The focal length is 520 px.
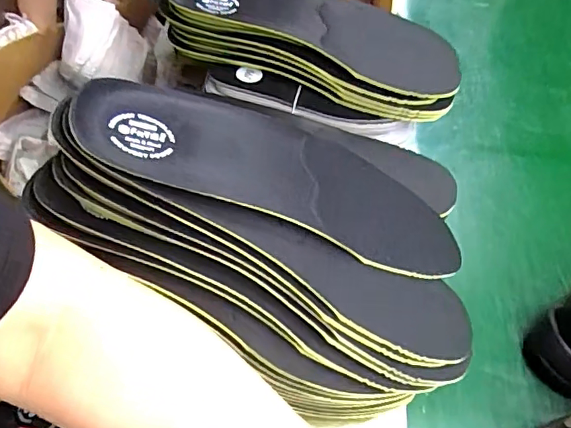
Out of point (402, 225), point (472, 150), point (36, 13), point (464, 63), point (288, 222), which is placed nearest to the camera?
point (288, 222)

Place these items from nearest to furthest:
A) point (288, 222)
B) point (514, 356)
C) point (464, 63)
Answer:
1. point (288, 222)
2. point (514, 356)
3. point (464, 63)

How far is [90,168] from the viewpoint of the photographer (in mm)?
324

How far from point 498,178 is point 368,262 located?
0.307 m

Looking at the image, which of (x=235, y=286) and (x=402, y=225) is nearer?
(x=235, y=286)

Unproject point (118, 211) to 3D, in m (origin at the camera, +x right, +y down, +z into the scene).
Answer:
(-0.107, -0.002, 0.337)

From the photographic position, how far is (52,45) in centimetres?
107.8

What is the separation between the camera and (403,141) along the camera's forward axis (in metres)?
0.554

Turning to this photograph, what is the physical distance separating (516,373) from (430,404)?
8.8 centimetres

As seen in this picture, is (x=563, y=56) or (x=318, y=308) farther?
(x=563, y=56)

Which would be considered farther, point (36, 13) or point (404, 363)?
point (36, 13)

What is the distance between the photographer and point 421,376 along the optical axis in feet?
1.197

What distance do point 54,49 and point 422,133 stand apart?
2.592ft

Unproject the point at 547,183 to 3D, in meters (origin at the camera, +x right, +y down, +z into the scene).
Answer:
(0.313, -0.036, 0.625)

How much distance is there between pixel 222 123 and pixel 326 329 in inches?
6.26

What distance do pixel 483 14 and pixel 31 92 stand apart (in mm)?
863

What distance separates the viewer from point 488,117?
68.3cm

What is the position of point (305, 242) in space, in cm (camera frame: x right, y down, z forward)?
(1.4, 2.0, 36.5)

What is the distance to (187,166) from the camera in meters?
0.353

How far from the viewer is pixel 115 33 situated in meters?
1.075

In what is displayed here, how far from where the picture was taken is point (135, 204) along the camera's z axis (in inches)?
13.06

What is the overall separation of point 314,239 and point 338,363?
0.285 feet

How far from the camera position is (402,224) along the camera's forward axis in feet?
1.407
